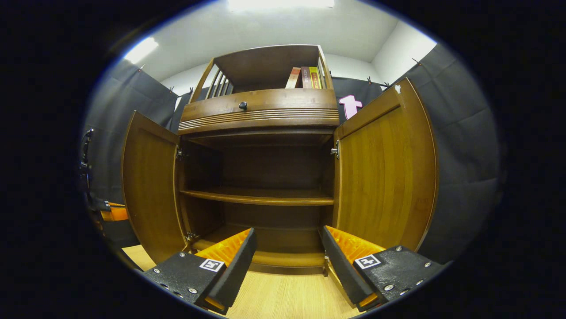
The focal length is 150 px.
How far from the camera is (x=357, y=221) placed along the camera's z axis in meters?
0.241

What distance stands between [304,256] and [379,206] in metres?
0.436

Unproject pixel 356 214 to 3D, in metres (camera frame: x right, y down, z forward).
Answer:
(0.150, 0.122, 0.248)

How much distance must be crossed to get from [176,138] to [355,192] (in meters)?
0.589

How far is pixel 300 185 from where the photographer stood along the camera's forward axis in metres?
0.748

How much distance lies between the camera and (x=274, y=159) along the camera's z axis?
2.564ft

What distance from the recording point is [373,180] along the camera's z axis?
20.3cm

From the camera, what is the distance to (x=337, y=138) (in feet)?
1.190

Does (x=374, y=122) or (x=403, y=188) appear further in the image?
(x=374, y=122)

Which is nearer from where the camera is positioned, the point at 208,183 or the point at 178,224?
the point at 178,224

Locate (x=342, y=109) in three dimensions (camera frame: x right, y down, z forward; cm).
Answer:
(40.0, -41.5, 85.1)

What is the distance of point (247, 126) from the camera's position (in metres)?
0.393

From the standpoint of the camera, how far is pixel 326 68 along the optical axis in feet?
1.424

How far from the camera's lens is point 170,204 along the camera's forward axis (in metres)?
0.366

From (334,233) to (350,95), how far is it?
1087 millimetres

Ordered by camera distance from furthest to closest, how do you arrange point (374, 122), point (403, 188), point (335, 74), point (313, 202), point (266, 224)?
point (335, 74) → point (266, 224) → point (313, 202) → point (374, 122) → point (403, 188)

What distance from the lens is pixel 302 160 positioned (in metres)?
0.764

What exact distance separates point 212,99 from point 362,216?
0.595m

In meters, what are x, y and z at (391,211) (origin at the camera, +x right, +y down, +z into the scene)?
(0.149, 0.076, 0.143)

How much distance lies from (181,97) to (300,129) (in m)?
1.443

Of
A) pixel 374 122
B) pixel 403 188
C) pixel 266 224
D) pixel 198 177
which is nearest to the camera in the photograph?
pixel 403 188

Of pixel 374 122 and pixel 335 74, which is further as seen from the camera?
pixel 335 74

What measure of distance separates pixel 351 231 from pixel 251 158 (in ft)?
2.183
